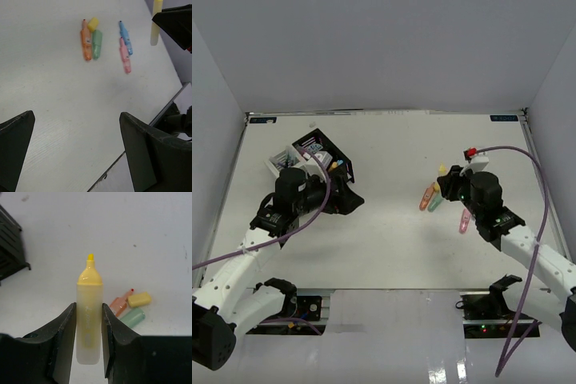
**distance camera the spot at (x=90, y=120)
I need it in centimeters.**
about 38.5 centimetres

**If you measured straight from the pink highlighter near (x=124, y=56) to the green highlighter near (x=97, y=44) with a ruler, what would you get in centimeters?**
about 10.7 centimetres

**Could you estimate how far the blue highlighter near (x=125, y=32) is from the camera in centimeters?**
about 51.5 centimetres

